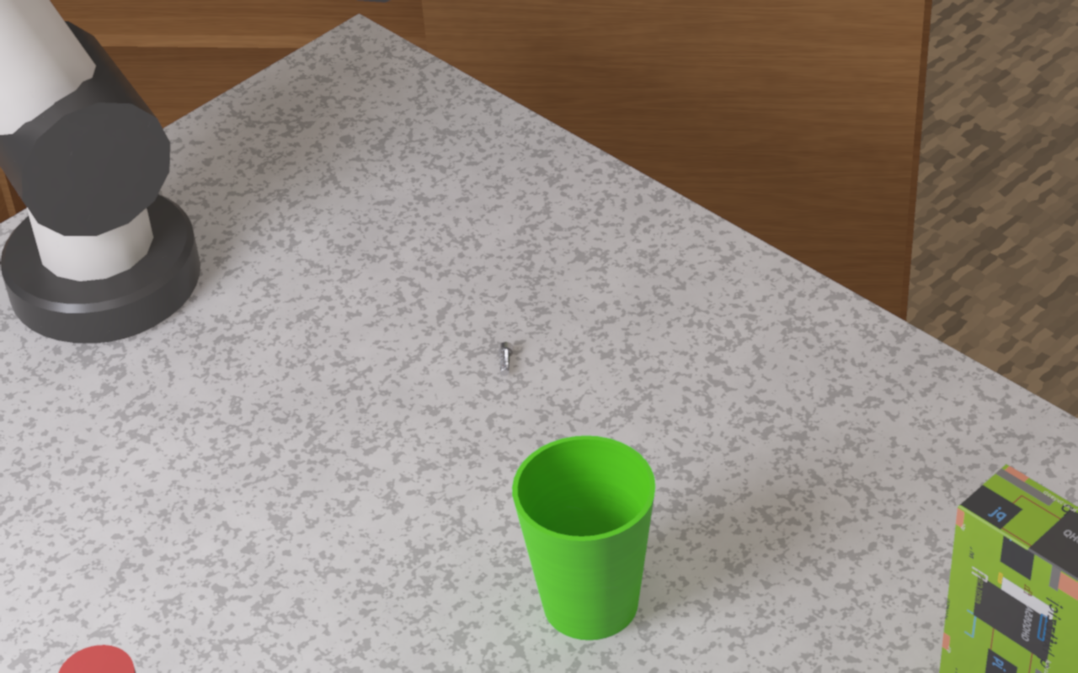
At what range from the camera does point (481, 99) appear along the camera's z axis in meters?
1.593

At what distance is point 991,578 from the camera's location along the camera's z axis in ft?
3.519

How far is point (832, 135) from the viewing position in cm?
194.8

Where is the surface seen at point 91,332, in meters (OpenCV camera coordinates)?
(-0.290, -0.002, 1.410)

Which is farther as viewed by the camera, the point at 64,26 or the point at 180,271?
the point at 180,271

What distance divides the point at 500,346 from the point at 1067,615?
0.460 meters

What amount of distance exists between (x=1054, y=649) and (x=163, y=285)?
0.635m

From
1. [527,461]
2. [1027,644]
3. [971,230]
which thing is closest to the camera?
[1027,644]

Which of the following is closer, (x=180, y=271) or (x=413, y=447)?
(x=413, y=447)

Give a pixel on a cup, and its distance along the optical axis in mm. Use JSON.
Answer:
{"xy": [584, 505], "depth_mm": 1226}

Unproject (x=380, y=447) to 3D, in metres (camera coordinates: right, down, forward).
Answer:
(-0.098, 0.069, 1.338)

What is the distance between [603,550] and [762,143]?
0.874 m

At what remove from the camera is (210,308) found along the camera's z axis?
1441mm

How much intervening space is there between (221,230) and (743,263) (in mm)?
360

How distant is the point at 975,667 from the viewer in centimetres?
112.3

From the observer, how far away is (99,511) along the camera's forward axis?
4.305ft

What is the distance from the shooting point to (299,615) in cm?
124.4

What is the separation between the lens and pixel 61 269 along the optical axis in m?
1.414
